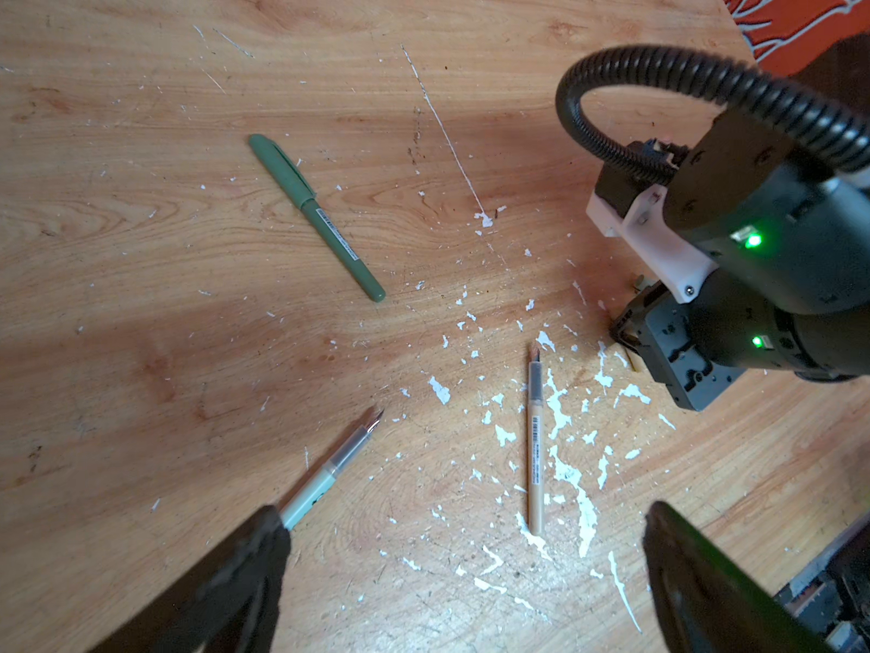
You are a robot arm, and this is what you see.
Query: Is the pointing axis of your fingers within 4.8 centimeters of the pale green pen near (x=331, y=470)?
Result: No
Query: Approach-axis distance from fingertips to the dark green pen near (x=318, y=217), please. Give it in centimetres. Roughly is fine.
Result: 20 centimeters
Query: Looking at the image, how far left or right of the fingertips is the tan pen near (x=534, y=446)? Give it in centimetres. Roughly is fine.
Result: Right 6 centimeters
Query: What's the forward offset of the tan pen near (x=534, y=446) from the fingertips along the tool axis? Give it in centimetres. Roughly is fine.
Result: 13 centimeters
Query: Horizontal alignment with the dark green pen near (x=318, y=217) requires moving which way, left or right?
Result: Left
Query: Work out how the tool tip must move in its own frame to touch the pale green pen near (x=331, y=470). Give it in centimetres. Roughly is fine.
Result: Left 7 centimeters, down 9 centimeters, forward 9 centimeters
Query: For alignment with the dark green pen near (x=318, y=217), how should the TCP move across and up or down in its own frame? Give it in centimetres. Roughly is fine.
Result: Left 9 centimeters, up 3 centimeters
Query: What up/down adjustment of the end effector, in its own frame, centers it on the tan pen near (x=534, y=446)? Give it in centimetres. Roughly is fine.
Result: Down 11 centimeters
